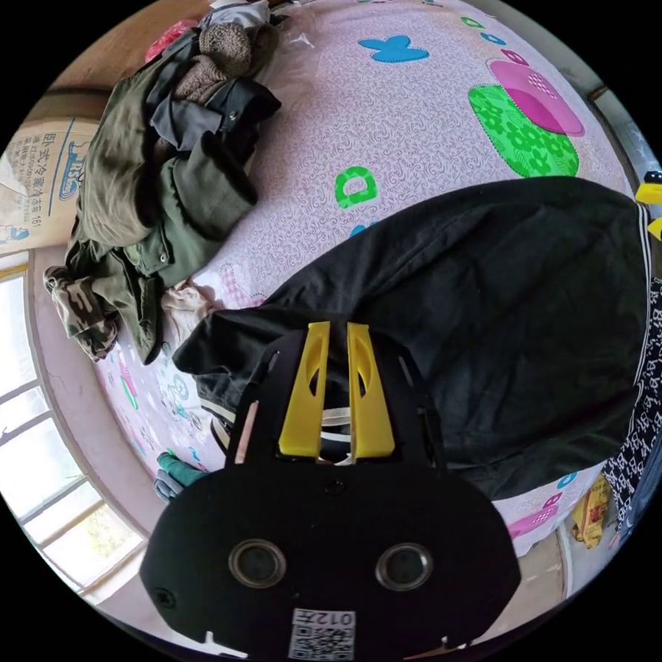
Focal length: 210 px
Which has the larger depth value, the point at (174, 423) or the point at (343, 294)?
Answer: the point at (174, 423)
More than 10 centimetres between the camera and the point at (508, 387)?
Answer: yes
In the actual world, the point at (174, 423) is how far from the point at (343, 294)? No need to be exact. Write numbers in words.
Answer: fifty-seven centimetres
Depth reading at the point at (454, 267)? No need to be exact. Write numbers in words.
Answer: sixteen centimetres
